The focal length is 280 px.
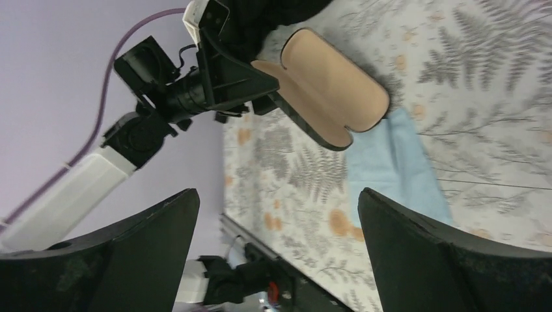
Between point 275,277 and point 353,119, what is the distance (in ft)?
1.208

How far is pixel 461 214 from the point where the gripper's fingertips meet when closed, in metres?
0.205

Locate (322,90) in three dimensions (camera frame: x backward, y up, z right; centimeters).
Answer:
(-34.7, 8.5, 5.4)

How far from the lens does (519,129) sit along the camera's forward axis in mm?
218

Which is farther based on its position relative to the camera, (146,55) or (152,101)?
(152,101)

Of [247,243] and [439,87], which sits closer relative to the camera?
[439,87]

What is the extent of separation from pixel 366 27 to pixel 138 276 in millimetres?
356

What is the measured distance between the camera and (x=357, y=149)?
1.197 ft

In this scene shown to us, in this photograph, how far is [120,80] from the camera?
66.7cm

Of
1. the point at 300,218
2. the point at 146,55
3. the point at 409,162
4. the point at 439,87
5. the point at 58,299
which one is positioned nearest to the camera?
the point at 58,299

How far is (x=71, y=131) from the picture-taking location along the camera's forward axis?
63.2cm

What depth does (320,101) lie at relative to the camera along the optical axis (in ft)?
1.140

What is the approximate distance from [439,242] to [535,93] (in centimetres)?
21.1

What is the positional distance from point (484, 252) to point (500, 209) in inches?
8.60

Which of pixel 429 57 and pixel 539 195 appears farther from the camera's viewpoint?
pixel 429 57

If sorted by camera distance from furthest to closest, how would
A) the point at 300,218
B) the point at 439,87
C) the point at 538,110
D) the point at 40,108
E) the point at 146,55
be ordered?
the point at 40,108
the point at 300,218
the point at 146,55
the point at 439,87
the point at 538,110

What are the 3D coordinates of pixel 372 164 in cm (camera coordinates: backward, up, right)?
(-34.6, -0.6, 11.5)

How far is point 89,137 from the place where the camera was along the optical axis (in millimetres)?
650

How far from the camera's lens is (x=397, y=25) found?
11.98 inches

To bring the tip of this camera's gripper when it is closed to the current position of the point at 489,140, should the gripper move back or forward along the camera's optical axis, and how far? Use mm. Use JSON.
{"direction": "forward", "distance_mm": 87}

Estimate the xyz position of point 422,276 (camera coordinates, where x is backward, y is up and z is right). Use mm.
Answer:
(-83, -35, 43)

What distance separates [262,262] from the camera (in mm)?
584

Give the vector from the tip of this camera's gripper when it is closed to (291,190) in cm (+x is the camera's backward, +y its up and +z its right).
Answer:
(-35.4, -3.8, 2.4)

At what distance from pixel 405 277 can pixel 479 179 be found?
202mm

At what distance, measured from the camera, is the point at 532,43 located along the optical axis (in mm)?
209

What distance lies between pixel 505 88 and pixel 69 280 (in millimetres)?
293

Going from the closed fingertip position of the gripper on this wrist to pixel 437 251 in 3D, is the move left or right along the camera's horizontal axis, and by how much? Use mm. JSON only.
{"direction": "right", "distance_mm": 43}
